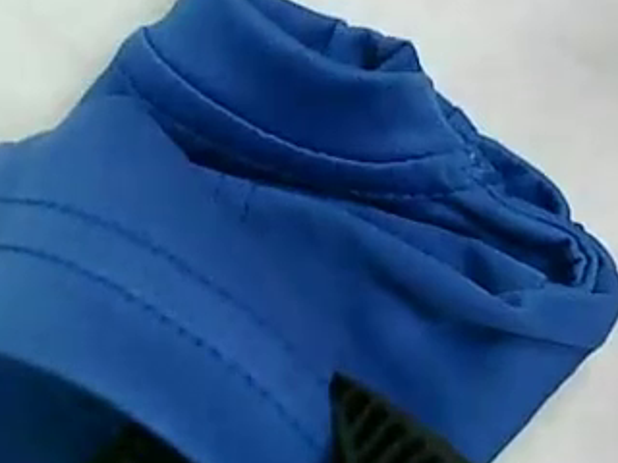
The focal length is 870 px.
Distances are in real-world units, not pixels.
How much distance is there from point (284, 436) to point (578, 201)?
9.8 cm

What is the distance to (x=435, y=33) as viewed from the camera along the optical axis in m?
0.182

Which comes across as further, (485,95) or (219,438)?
(485,95)

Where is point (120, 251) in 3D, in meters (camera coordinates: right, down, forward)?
(-0.024, 0.003, 0.114)

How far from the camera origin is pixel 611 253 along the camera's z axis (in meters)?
0.186

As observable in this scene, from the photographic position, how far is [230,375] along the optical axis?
0.374ft

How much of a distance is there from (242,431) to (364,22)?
0.101m

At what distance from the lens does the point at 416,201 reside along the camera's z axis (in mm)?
163

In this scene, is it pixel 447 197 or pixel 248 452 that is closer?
pixel 248 452

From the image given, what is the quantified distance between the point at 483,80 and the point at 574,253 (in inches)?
1.63

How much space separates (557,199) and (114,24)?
0.325 feet

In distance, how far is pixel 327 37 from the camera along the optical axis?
171 mm

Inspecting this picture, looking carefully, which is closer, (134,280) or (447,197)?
(134,280)

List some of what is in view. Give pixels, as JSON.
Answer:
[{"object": "blue shirt", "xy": [288, 230]}]

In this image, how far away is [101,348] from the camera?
0.357 ft

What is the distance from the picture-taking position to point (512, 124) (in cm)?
18.4

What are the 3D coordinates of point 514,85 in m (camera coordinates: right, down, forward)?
(0.043, -0.030, 0.183)

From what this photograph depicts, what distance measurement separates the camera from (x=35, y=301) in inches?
4.30
